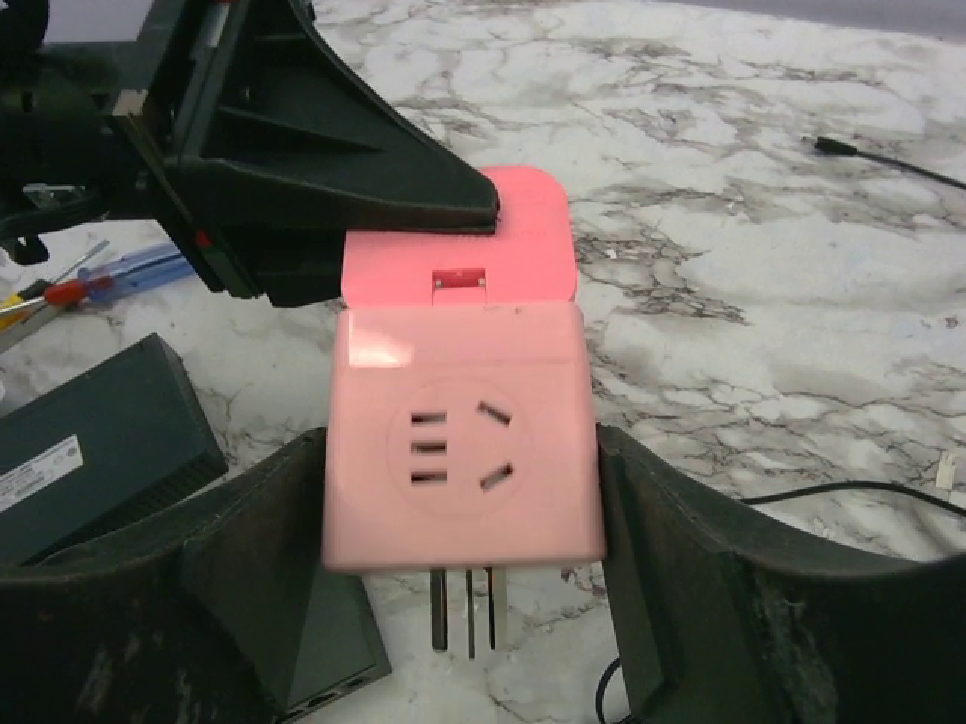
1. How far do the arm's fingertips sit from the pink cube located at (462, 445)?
2 cm
